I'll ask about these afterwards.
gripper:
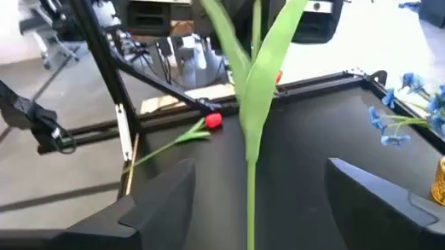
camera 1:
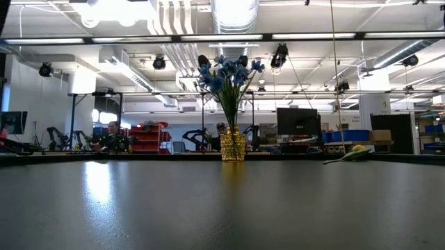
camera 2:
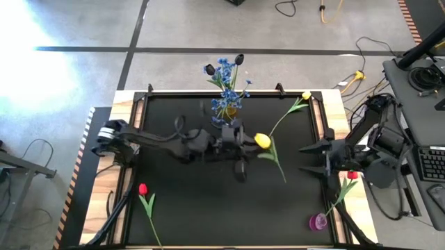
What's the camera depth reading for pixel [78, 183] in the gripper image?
Approximately 2.035 m
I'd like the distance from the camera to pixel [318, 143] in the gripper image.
Approximately 0.686 m
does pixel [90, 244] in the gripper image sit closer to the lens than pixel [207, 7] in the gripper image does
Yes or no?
Yes
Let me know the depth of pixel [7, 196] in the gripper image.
Approximately 2.053 m
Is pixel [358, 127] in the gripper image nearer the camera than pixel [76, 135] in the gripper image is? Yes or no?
Yes
